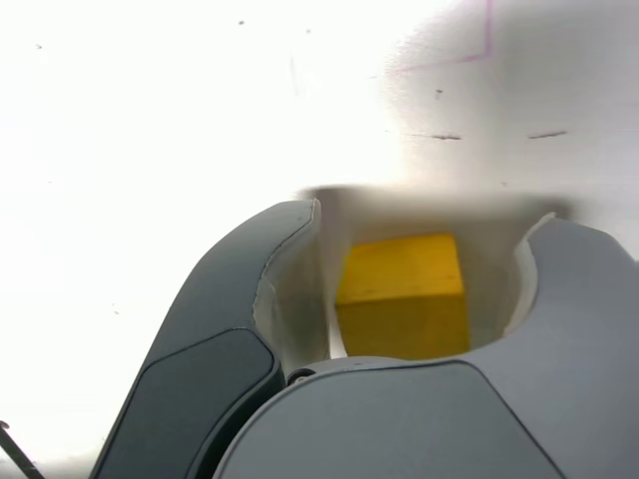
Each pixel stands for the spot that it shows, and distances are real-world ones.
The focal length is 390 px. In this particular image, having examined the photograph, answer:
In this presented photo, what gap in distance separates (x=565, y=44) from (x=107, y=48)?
0.153 metres

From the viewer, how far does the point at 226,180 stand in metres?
0.157

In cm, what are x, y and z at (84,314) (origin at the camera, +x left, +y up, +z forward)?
(12.9, -4.1, 21.4)

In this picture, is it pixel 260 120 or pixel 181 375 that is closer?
pixel 181 375

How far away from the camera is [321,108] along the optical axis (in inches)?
5.34

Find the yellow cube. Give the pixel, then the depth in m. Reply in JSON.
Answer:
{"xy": [404, 294], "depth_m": 0.118}

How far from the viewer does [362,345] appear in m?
0.127

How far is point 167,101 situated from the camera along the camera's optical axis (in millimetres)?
146

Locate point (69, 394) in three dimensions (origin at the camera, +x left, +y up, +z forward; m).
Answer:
(0.164, -0.103, 0.256)

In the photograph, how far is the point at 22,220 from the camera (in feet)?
0.626

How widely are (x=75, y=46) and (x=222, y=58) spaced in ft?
0.192

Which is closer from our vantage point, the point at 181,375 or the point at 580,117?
the point at 181,375

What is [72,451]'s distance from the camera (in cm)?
29.2

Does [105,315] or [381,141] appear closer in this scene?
[381,141]

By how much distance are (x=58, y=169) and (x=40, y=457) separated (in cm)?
26.6

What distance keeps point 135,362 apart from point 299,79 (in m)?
0.185

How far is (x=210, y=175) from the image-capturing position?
0.516 feet

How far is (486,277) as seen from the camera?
0.152 metres
